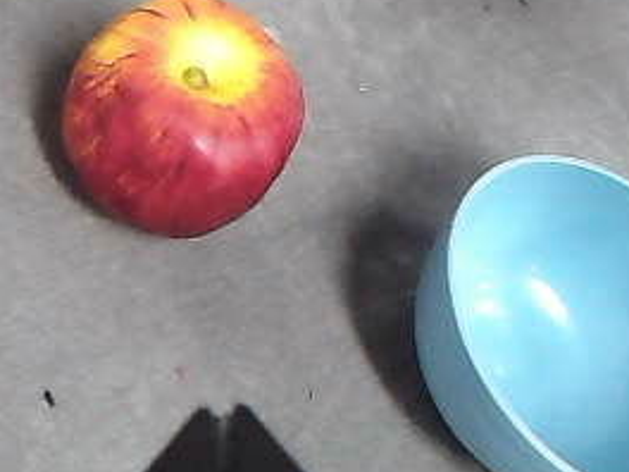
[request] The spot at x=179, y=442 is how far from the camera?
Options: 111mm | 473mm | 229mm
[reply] 111mm
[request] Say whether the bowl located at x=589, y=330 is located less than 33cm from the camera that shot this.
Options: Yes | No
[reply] No
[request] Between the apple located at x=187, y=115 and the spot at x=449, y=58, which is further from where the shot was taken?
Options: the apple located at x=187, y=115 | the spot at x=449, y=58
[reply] the spot at x=449, y=58
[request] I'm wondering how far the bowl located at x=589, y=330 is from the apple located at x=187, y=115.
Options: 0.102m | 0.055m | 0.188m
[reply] 0.188m
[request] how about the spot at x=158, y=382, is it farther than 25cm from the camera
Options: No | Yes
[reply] Yes
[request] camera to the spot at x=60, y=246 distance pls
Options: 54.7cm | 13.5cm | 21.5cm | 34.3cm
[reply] 34.3cm
